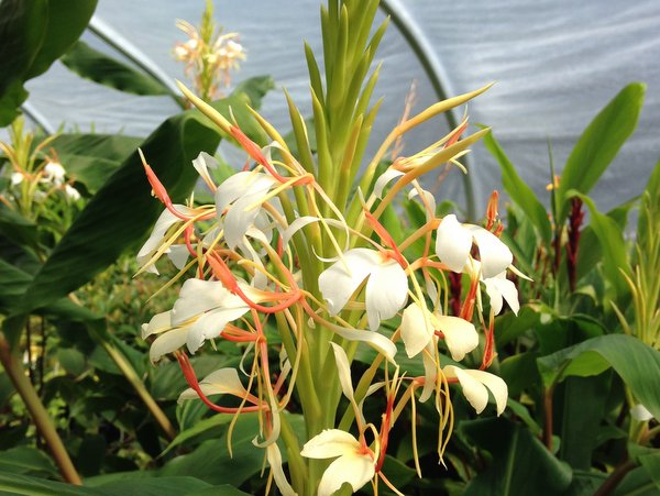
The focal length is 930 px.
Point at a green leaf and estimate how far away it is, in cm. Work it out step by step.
Position in the image: (123, 208)
Endpoints: (26, 311), (207, 120)
Size in the image = √((207 - 26)² + (311 - 120)²) = 263 px
True size ≈ 23.8 cm
Depth = focal length × true size / size in the image = 930 × 23.8 / 263 = 84.2 cm
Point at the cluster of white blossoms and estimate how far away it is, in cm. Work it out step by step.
Position in the image: (209, 56)
Endpoints: (176, 25), (230, 76)
Size in the image = √((230 - 176)² + (76 - 25)²) = 74 px
True size ≈ 14.0 cm
Depth = focal length × true size / size in the image = 930 × 14.0 / 74 = 175.9 cm
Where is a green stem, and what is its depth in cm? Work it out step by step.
Position in the image: (139, 388)
Endpoints: (100, 337), (175, 437)
Size in the image = √((175 - 100)² + (437 - 337)²) = 125 px
True size ≈ 14.3 cm
Depth = focal length × true size / size in the image = 930 × 14.3 / 125 = 106.4 cm
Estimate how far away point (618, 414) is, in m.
1.011
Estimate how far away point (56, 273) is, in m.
0.856
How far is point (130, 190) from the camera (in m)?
0.831
